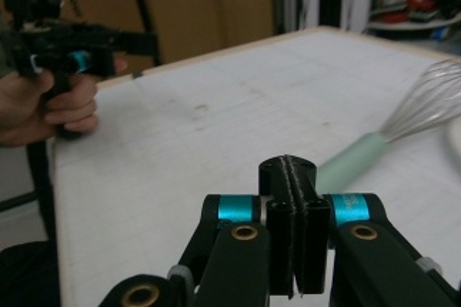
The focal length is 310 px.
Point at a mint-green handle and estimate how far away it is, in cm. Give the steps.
Location: (354, 160)
Edges: (339, 152), (358, 174)
Apparent size = √((358 - 339)² + (174 - 152)²) = 29 px
Real size ≈ 2.2 cm
Depth = focal length · real size / apparent size = 310 · 2.2 / 29 = 23.5 cm
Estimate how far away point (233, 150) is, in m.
0.301
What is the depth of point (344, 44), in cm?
53.5
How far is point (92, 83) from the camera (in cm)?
32.4
